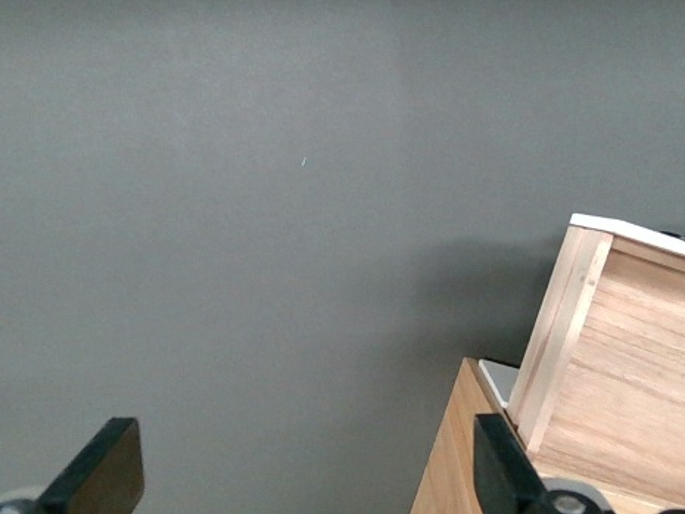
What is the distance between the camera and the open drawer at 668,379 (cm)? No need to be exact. It's about 44 cm away.
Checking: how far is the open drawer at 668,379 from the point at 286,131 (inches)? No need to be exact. I'd say 15 in.
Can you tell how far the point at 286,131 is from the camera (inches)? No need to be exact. 22 in, roughly.
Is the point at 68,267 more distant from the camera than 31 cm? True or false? true
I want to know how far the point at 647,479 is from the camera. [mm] About 453 mm from the camera.
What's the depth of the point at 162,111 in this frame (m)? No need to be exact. 0.55 m.
